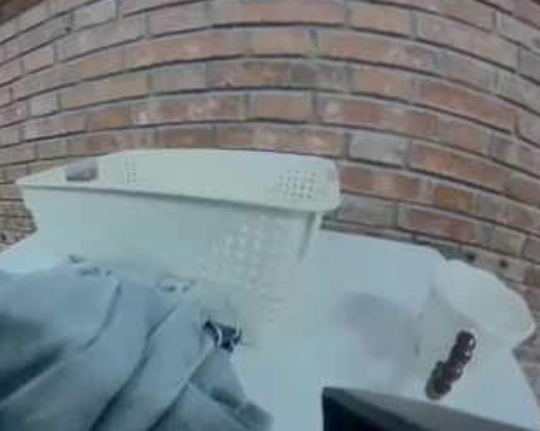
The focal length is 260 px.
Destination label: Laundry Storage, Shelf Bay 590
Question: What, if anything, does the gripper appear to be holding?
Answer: Nothing visible

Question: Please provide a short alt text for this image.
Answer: A white plastic basket, a blue-grey cloth and a white container sit on a white surface against a brick wall.

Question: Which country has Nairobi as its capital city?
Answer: Kenya

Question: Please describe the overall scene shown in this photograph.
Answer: A white plastic basket with perforated sides stands on a white surface in front of a red brick wall. A crumpled blue-grey fabric lies in front of the basket at the left. At the right is a white container with a dark brown, beaded-looking piece on its side.

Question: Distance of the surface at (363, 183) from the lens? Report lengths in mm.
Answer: around 533 mm

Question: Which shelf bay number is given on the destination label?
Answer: The label gives shelf bay 590.

